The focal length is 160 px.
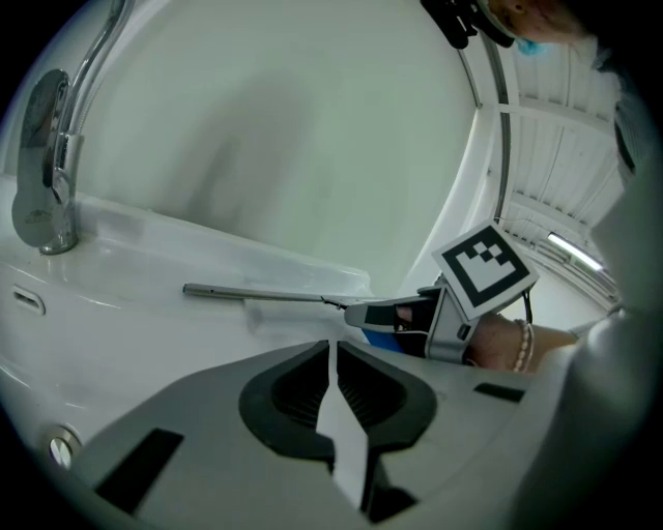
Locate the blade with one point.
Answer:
(259,295)

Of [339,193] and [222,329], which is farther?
[339,193]

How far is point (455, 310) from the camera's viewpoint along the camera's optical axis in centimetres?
10.2

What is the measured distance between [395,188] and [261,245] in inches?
23.97

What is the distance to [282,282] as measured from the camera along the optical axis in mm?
236

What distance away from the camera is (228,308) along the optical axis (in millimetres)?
146

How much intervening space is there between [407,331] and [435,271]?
1022 millimetres

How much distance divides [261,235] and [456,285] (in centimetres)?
42.6

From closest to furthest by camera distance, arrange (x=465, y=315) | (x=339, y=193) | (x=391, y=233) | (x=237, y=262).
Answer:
1. (x=465, y=315)
2. (x=237, y=262)
3. (x=339, y=193)
4. (x=391, y=233)

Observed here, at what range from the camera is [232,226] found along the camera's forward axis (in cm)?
34.9

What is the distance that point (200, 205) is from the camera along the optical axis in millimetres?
284

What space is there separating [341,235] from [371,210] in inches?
6.40

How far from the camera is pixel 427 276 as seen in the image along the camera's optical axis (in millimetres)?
975

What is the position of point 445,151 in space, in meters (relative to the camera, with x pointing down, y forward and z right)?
(-0.673, 0.689, 0.688)

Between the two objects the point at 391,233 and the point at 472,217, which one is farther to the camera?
the point at 472,217

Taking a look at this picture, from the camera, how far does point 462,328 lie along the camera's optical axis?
0.301 feet

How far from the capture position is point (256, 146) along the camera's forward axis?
0.29 m

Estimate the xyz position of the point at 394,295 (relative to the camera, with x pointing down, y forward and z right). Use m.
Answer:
(0.237, 1.104, 0.470)
